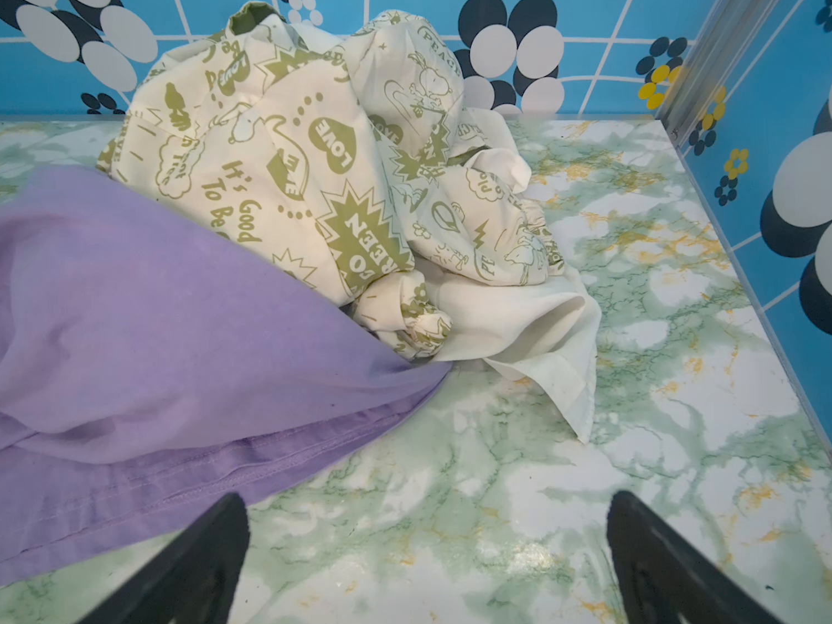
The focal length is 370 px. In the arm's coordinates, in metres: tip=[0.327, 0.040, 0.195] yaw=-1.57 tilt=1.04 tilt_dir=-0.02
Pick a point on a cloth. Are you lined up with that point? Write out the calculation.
Cloth: at (106, 372)
Spot straight below the gripper: (416, 537)
Offset right in the image ~ -0.182 m
Offset up in the image ~ 0.077 m
Image right, in the arm's axes = (cos(yaw), sin(yaw)) = (cos(-1.57), sin(-1.57)) = (0.001, -1.000)
Image up, in the arm's axes = (-sin(yaw), cos(yaw)) = (1.000, 0.001)
Move = offset right * image right + offset up * image up = -0.182 * (0.001, -1.000) + 0.077 * (1.000, 0.001) = (0.077, 0.182) m
New position = tip + move = (0.327, 0.040) + (0.077, 0.182) = (0.404, 0.222) m
Length of the move = sqrt(0.077**2 + 0.182**2) = 0.198 m
Lined up (within 0.02 m)? 0.198 >= 0.02, so no
